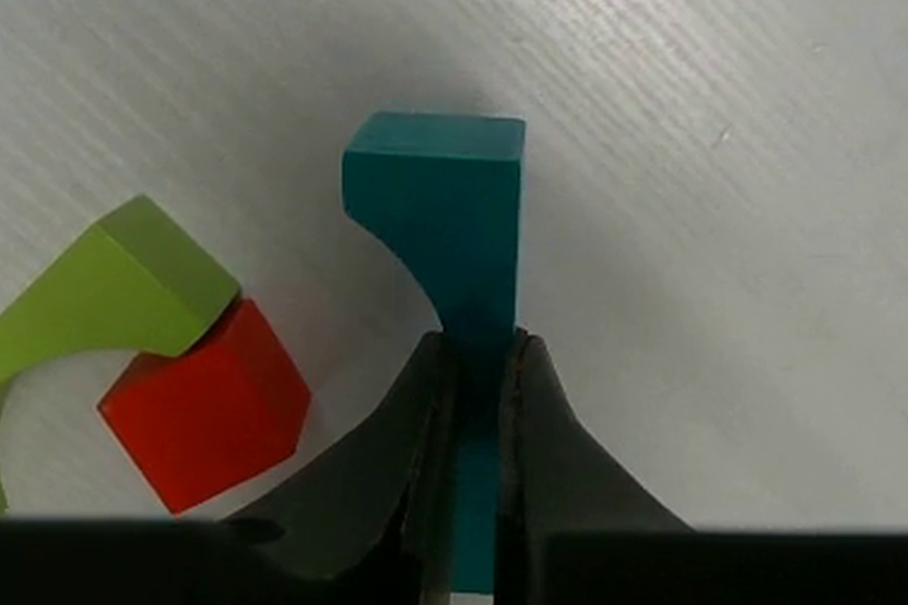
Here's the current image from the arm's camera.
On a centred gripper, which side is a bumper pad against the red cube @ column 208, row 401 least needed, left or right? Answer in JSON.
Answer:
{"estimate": "right"}
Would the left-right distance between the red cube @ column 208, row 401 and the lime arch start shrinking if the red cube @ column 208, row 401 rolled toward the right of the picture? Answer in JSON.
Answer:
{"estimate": "no"}
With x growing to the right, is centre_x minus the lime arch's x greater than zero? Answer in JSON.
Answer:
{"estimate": "yes"}
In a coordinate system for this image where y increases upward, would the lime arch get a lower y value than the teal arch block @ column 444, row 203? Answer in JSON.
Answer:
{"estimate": "yes"}
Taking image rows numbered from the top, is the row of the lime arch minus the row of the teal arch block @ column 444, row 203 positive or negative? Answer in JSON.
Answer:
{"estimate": "positive"}
